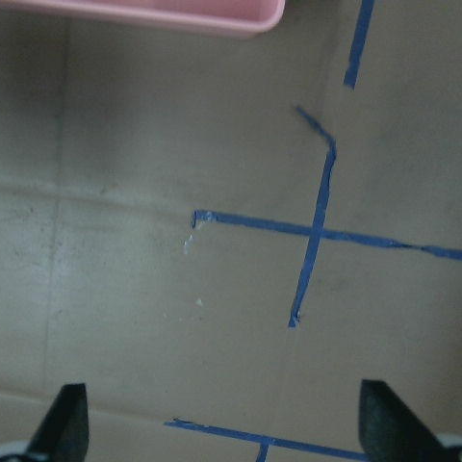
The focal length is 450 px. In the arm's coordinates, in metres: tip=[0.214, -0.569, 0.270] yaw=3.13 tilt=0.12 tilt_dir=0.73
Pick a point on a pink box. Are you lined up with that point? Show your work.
Pink box: pixel (197, 18)
Where the gripper would land: (226, 235)
Offset right in the picture ≈ -0.017 m
Offset up in the picture ≈ 0.168 m
Picture right, in the arm's axes = (cos(yaw), sin(yaw)) = (cos(3.13), sin(3.13)) = (-1.000, 0.012)
Picture up, in the arm's axes = (-sin(yaw), cos(yaw)) = (-0.012, -1.000)
Move = offset right × picture right + offset up × picture up = -0.017 × (-1.000, 0.012) + 0.168 × (-0.012, -1.000) = (0.015, -0.168) m
New position = tip + move = (0.214, -0.569) + (0.015, -0.168) = (0.229, -0.737) m
Length of the move = √(0.015² + (-0.168)²) = 0.169 m
Lined up (within 0.02 m)? 0.169 ≥ 0.02, so no
